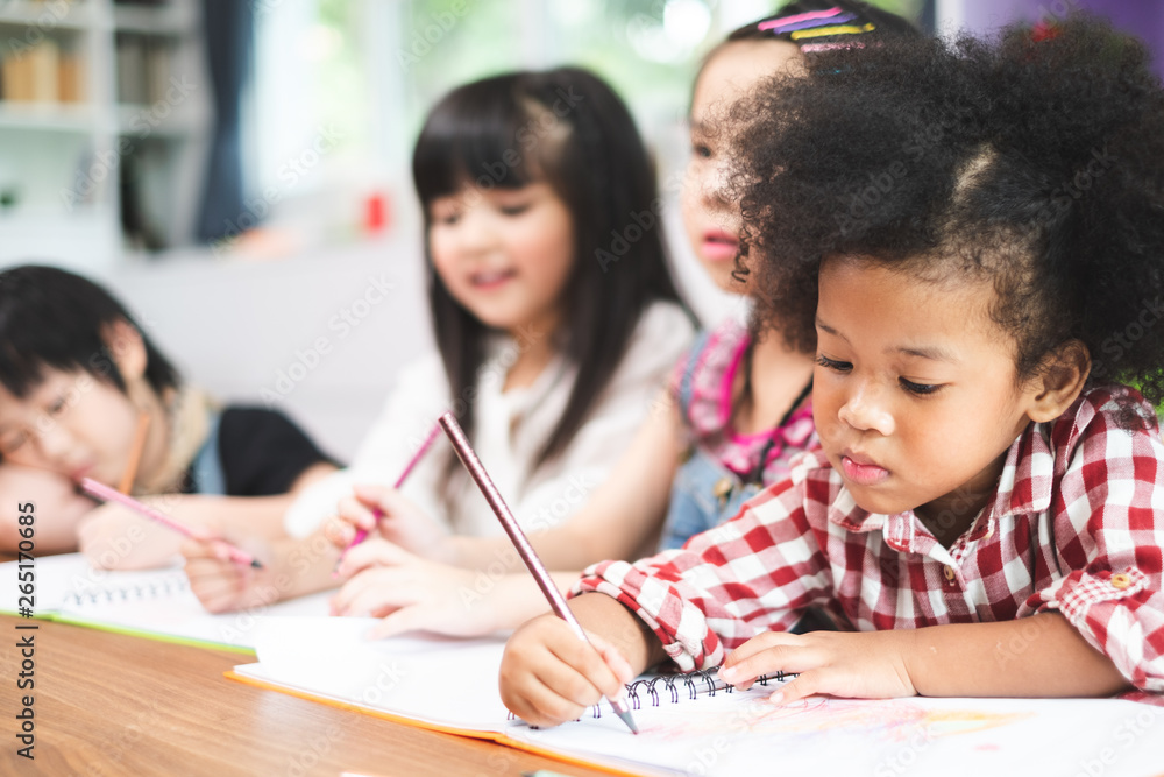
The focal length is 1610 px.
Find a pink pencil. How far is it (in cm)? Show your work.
Location: (160, 517)
Endpoints: (80, 482), (262, 566)
Apparent span = √((262 − 80)² + (566 − 482)²) = 200 px
Real span ≈ 12.6 cm
Distance = focal length × real span ÷ apparent span = 1610 × 12.6 ÷ 200 = 101.4 cm
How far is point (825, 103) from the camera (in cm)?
79.2
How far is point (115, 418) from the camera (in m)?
1.33
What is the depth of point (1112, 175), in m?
0.77
